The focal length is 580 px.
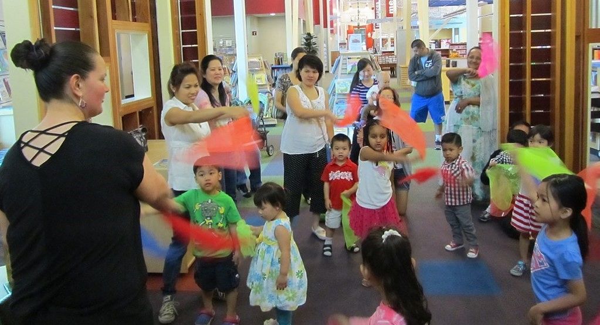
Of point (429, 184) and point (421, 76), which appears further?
point (421, 76)

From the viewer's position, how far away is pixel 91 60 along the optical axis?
171 cm

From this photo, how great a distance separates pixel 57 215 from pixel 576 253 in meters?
2.02

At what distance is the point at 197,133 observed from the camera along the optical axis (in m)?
3.46

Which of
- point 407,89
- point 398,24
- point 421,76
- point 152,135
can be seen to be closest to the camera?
point 152,135

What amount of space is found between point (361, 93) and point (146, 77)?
90.0 inches

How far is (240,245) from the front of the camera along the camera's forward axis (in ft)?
11.2

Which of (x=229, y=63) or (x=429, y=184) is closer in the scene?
(x=429, y=184)

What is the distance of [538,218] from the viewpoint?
99.8 inches

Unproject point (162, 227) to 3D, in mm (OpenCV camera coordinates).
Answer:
(-942, 443, 4000)

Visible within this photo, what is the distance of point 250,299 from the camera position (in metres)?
3.24

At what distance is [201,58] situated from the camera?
6.42 metres

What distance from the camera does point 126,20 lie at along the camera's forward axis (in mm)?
5438

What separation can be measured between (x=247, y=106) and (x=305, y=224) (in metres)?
2.71

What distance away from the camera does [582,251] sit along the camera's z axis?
255 cm

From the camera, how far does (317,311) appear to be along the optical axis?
3.64 metres

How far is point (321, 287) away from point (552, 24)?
3.69m

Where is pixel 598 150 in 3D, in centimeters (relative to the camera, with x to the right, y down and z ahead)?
(317, -13, 620)

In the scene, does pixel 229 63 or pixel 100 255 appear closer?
pixel 100 255

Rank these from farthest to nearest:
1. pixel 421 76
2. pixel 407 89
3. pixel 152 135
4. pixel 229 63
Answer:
pixel 407 89
pixel 229 63
pixel 421 76
pixel 152 135

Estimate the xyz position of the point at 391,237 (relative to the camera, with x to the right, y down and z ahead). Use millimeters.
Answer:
(330, 271, 2104)

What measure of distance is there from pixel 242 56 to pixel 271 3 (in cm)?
1003

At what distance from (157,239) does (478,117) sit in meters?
3.39
